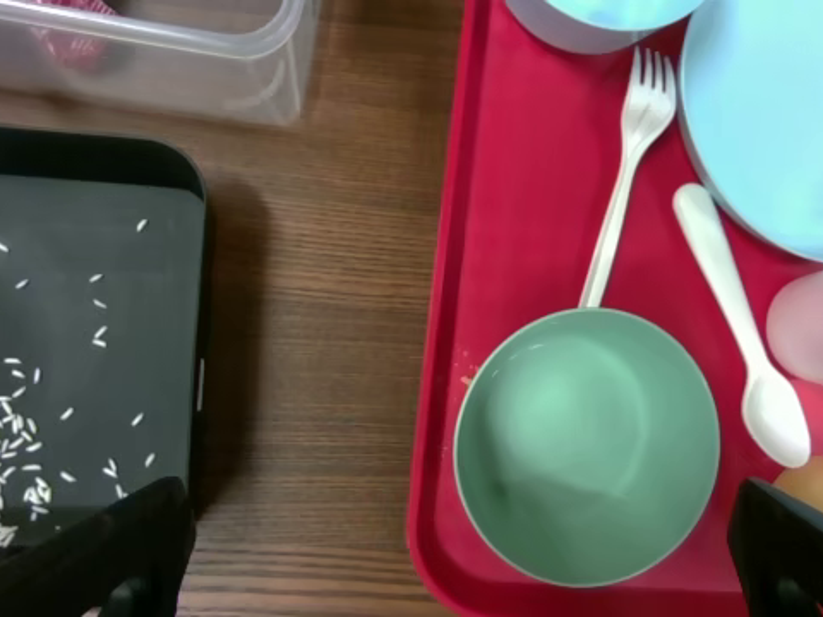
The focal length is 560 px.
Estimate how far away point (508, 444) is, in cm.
27.7
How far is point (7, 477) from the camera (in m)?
0.24
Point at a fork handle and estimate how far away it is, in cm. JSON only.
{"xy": [630, 161], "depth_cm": 28.7}
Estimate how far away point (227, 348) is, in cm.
26.4
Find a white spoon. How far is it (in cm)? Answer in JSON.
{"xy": [775, 420], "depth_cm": 29.4}
